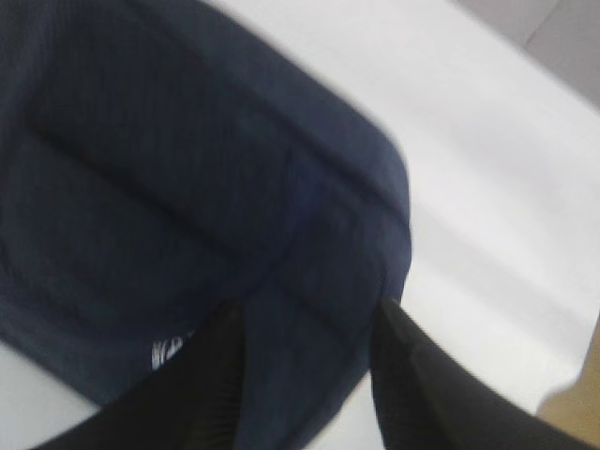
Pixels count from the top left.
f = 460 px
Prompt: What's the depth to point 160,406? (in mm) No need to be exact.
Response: 71

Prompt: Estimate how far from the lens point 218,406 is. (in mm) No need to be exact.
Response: 89

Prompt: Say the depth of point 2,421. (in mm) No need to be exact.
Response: 286

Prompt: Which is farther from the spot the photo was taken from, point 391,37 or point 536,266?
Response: point 391,37

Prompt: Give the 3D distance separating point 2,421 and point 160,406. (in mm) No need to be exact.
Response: 288

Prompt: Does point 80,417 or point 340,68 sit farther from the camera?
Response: point 340,68

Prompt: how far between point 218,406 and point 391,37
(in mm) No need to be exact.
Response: 604

